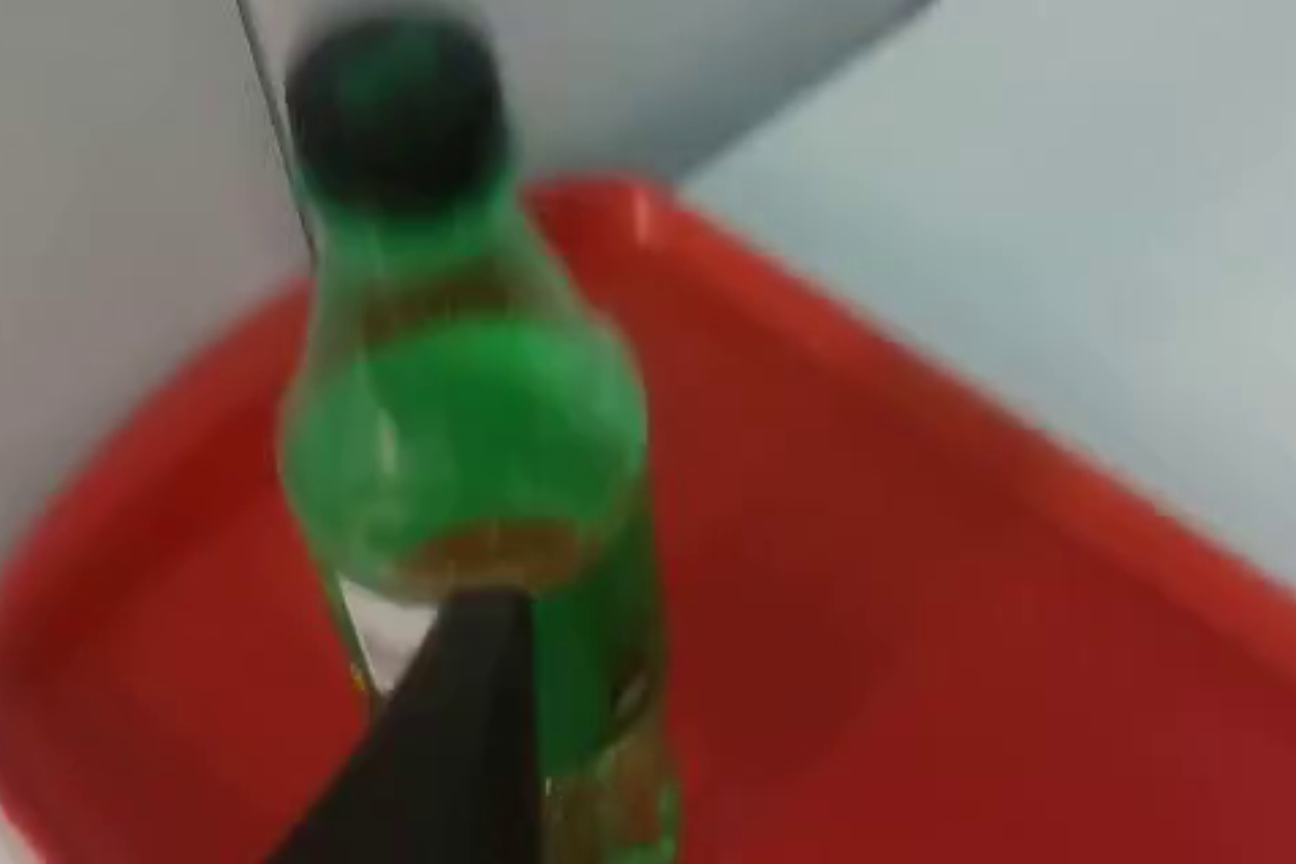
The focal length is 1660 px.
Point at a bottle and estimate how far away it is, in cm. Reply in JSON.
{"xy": [471, 460], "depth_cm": 26.4}
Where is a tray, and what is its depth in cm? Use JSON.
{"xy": [976, 590], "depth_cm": 43.8}
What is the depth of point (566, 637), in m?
0.282
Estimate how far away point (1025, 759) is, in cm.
40.5
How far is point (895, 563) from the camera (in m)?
0.444
